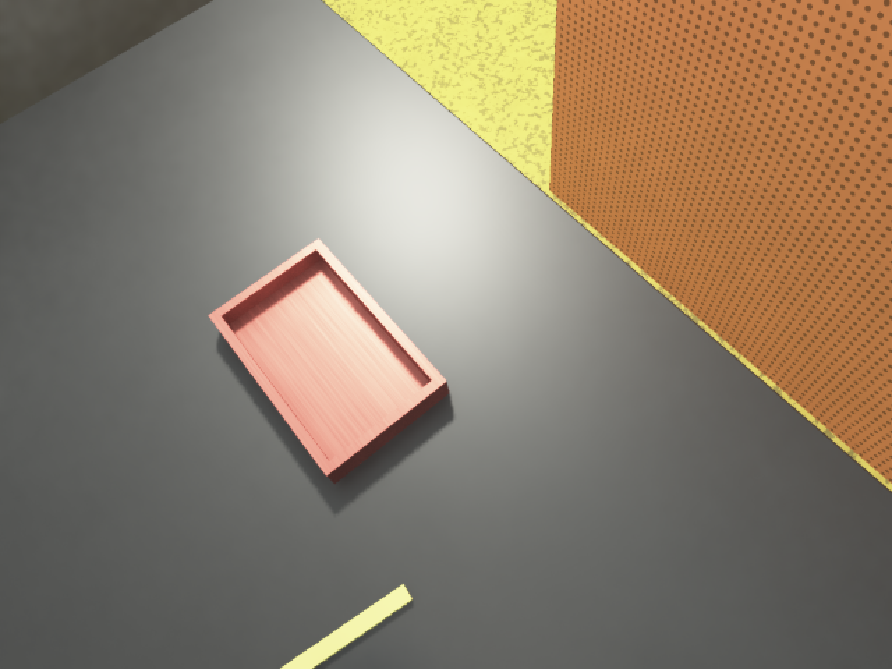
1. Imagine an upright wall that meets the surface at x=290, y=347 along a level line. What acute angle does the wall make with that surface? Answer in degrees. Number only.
90
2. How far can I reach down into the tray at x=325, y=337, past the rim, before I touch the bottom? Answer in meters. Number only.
0.01
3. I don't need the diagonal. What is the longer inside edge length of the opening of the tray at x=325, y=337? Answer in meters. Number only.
0.12
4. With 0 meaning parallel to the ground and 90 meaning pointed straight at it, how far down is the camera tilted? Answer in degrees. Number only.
62
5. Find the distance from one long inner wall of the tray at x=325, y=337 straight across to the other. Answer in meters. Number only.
0.07
